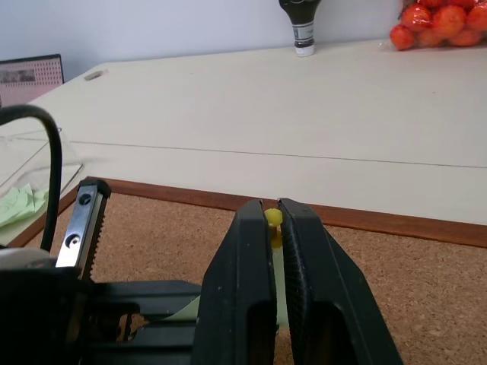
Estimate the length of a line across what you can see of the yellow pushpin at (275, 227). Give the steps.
Physical size ~ 1.2 cm
Opposite edges: (272, 208), (280, 247)
Size in the image = sqrt((280 - 272)**2 + (247 - 208)**2) = 40 px
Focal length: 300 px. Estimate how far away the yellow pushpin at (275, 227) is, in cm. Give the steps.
Depth = focal length * physical size / size in the image = 300 * 1.2 / 40 = 9.0 cm
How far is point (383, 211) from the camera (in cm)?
23.2
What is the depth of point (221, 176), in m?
0.31
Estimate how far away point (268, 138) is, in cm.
35.3
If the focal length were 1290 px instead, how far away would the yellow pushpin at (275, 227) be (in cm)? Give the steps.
Depth = focal length * physical size / size in the image = 1290 * 1.2 / 40 = 38.7 cm
